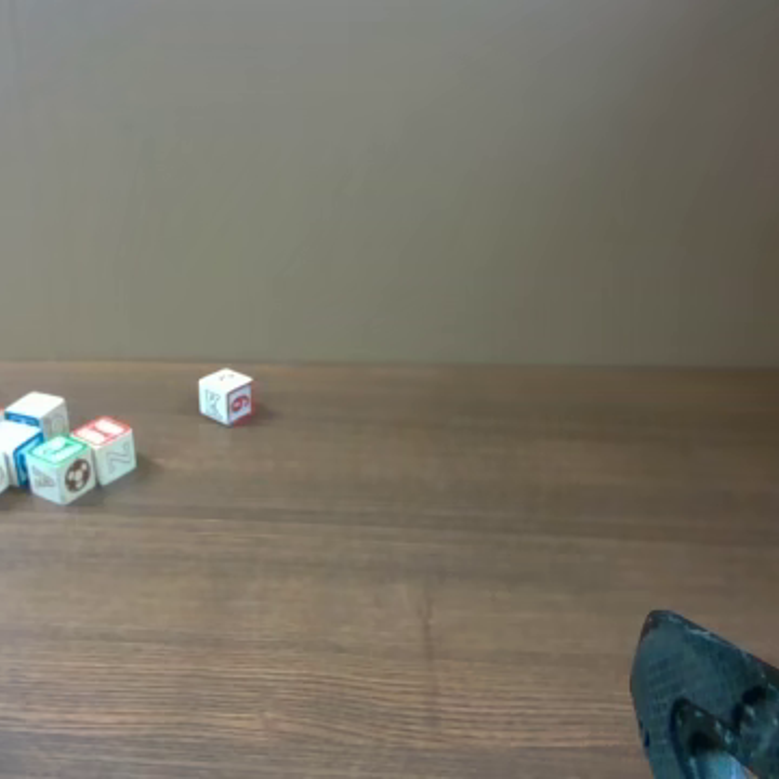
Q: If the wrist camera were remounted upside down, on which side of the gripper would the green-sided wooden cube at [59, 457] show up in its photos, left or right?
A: Right.
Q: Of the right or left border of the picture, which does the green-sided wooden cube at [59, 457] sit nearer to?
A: Left.
